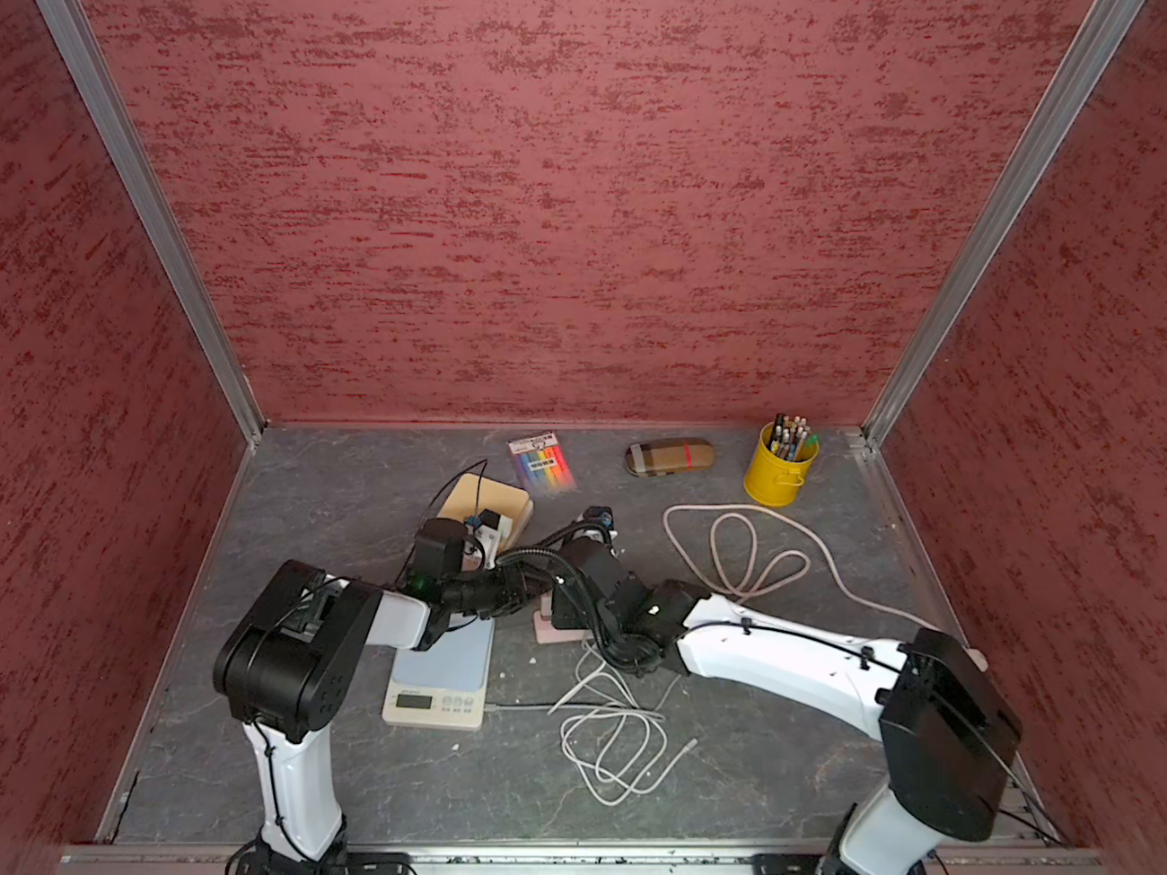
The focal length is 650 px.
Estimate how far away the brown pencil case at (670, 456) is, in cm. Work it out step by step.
Endpoints: (622, 456), (717, 456)
Real size ≈ 17.2 cm
Size in pixels = 717 - 622 = 95 px
Depth = focal length · real size / size in pixels = 650 · 17.2 / 95 = 117.7 cm
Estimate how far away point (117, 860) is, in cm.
78.7
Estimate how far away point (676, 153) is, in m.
0.870
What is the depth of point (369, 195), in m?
0.918
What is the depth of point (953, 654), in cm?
47.6
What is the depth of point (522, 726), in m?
0.888
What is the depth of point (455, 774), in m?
0.838
